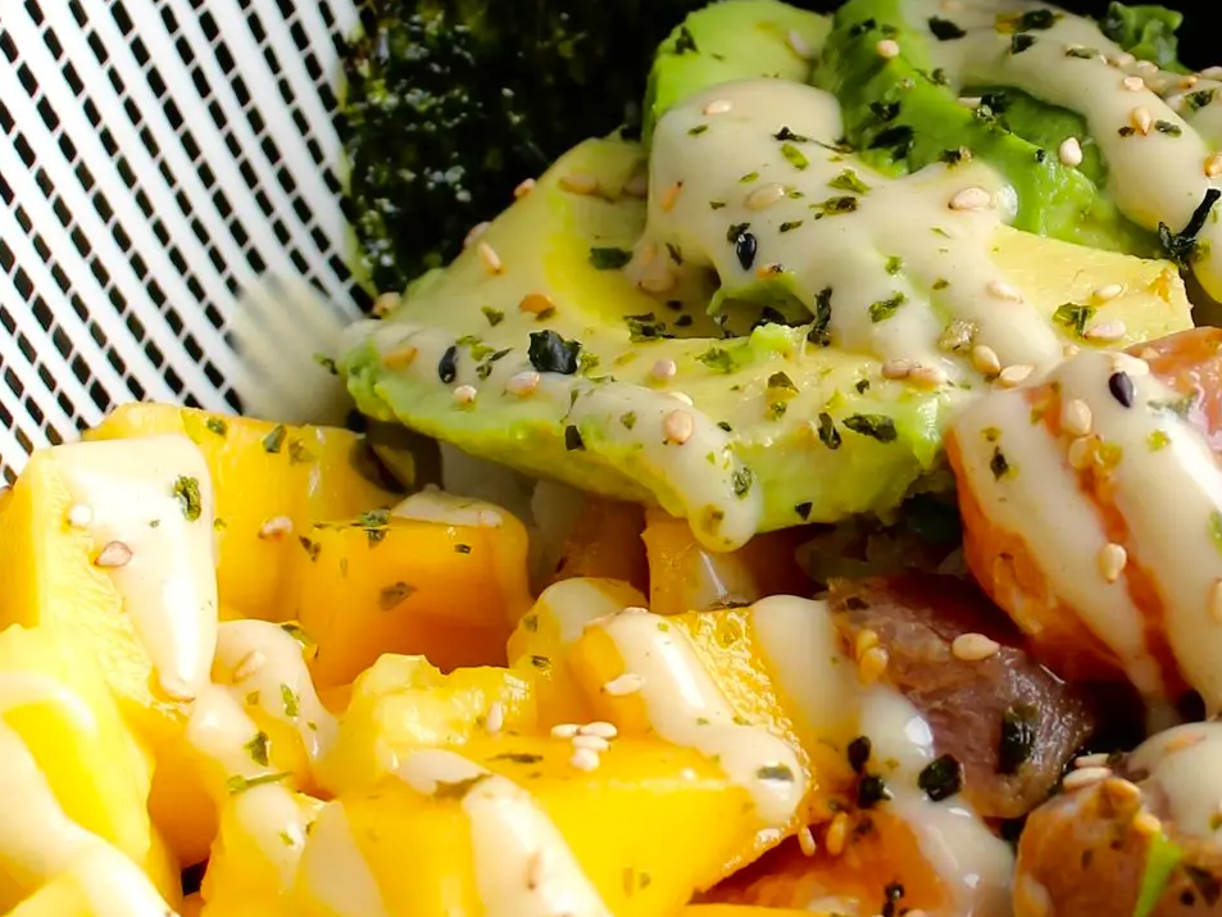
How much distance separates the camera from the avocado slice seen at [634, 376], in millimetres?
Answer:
Estimated at 458 millimetres.
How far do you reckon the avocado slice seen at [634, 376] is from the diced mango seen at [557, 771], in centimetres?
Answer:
Roughly 4.6 centimetres.
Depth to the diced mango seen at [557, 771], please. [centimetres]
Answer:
The depth is 42.1 centimetres.
